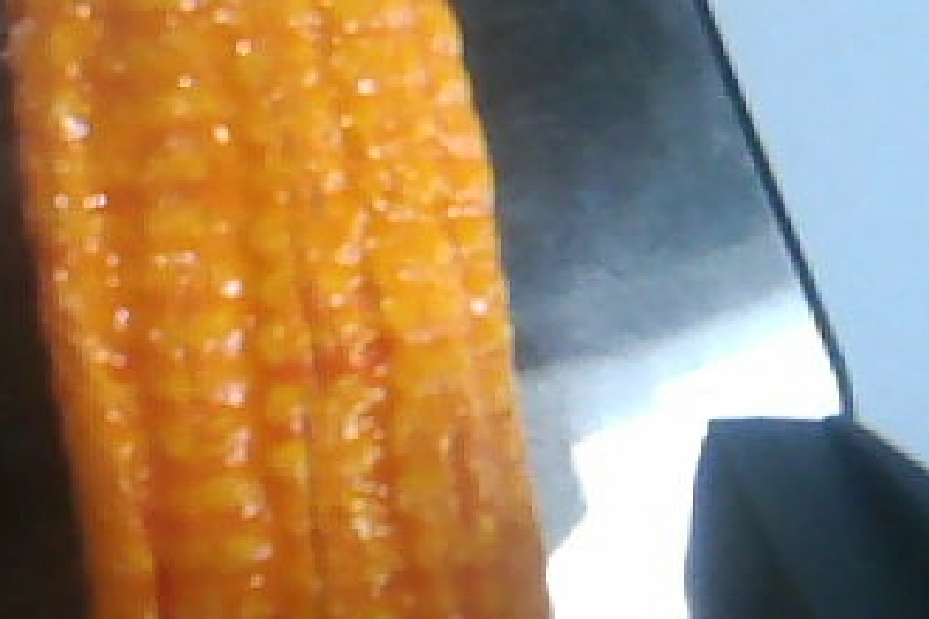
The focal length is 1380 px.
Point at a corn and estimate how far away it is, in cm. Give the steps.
Position in the image: (257, 178)
Opposite edges: (47, 334), (502, 277)
Size in the image = sqrt((502 - 47)^2 + (334 - 277)^2) = 459 px
Physical size: about 3.5 cm
Distance from the camera = focal length * physical size / size in the image = 1380 * 3.5 / 459 = 10.5 cm
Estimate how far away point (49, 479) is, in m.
0.132
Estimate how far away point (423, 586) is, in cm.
9.5
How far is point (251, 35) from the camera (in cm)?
10.4
